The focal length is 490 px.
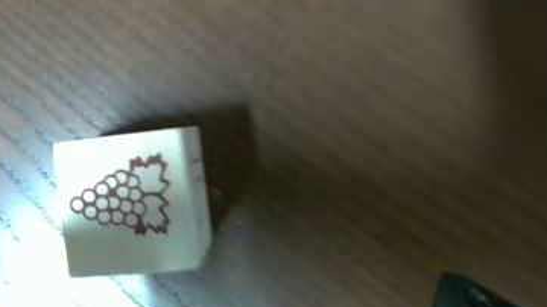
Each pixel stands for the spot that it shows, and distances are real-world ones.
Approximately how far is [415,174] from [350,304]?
0.038 metres

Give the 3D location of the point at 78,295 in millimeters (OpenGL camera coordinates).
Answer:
(-55, -40, -134)

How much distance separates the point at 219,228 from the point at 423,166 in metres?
0.055

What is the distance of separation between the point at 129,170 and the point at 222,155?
0.035m

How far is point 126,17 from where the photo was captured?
13.0 centimetres

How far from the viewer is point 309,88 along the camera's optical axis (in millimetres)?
132

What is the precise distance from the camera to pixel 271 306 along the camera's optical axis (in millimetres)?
135

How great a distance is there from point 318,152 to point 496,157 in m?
0.044

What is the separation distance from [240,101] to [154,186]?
0.130ft

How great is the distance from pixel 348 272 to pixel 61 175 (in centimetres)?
7.7

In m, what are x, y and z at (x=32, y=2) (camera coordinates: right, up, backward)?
(-0.068, 0.043, -0.130)

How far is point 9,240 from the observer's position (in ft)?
0.435

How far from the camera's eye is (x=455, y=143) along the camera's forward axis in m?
0.134

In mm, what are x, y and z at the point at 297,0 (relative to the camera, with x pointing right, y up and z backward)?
(6, 40, -131)

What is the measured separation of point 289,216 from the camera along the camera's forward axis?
0.439 ft

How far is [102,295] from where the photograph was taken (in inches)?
5.27

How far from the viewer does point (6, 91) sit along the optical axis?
0.428ft

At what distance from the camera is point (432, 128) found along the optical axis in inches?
5.25
